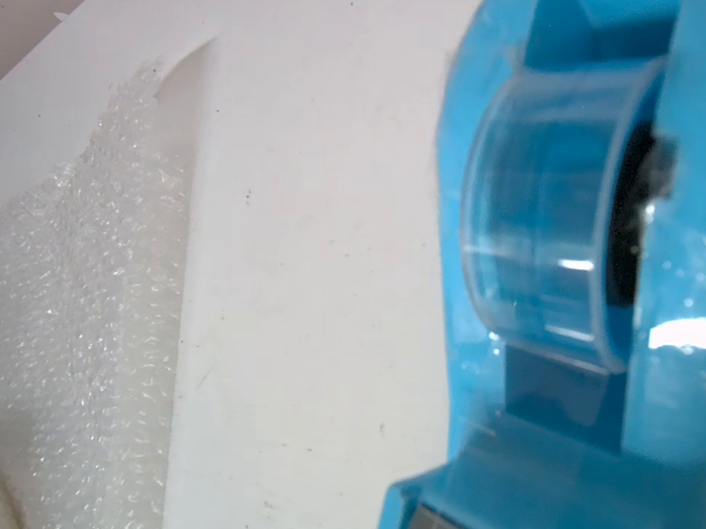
Q: Depth of the surface at (x=20, y=75) minus depth of the surface at (x=78, y=292)?
A: 256 millimetres
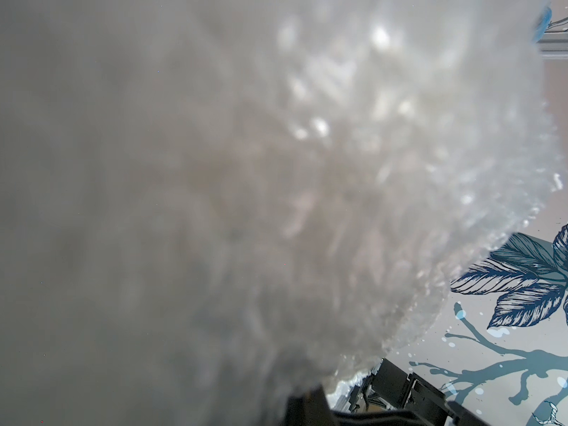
Q: Depth of the surface at (x=555, y=82) minus depth of the surface at (x=299, y=332)?
A: 510 millimetres
